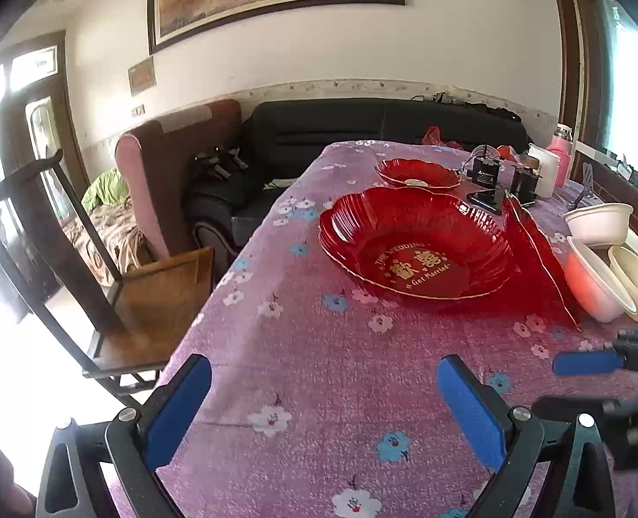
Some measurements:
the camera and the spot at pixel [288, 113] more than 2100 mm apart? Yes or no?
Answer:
no
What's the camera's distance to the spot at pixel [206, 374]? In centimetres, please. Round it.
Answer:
10 cm
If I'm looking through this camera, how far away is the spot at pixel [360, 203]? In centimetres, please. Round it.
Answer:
31 cm
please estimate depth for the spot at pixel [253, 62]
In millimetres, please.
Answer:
1449 mm
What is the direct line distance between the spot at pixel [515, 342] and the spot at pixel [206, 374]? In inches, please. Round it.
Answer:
9 in
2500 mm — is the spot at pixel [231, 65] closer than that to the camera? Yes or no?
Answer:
yes
